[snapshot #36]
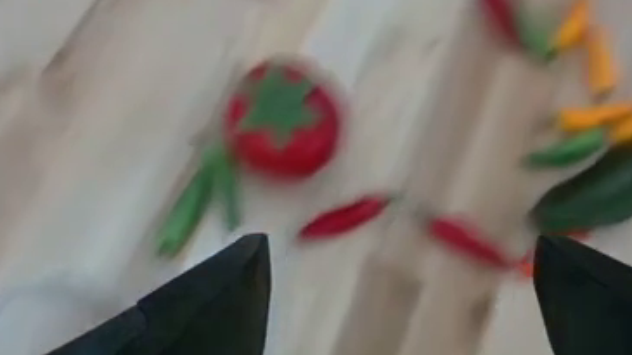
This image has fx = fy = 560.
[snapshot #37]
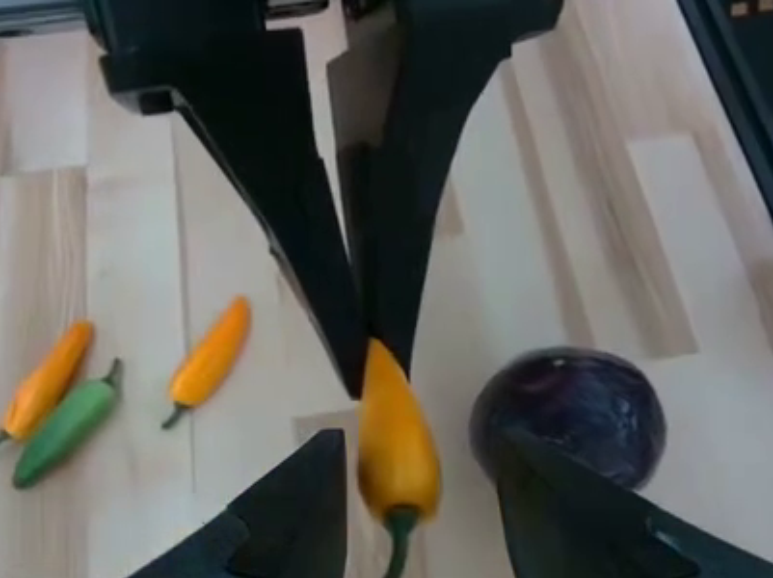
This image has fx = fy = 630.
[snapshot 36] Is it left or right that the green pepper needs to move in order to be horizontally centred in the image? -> right
